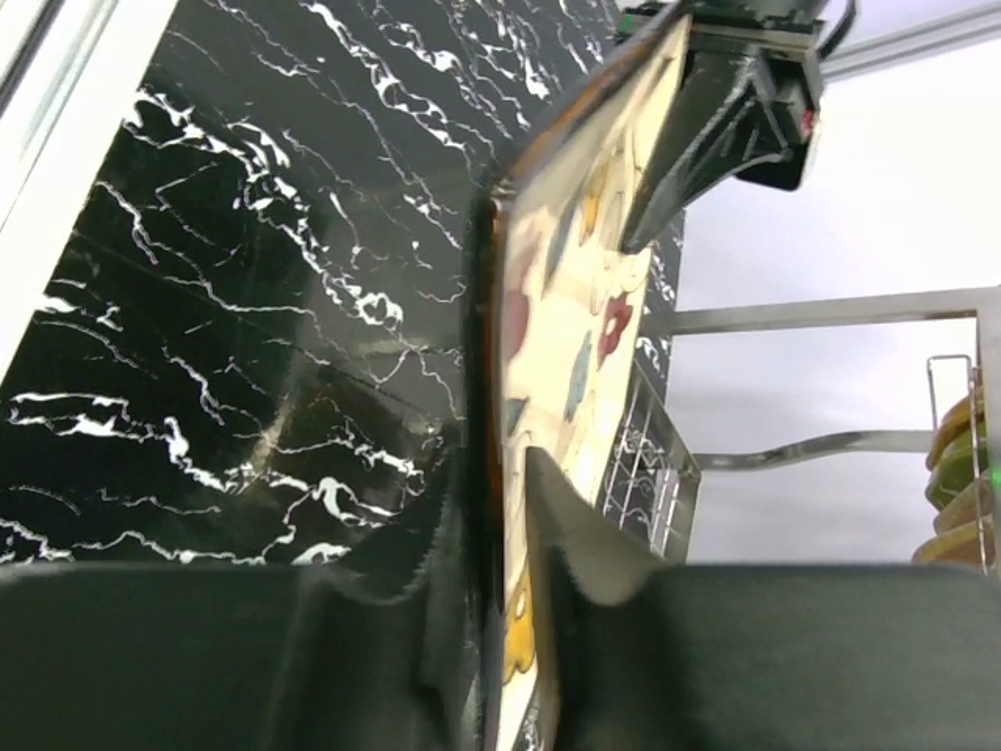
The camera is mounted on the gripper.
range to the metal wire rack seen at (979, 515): 36.6 cm
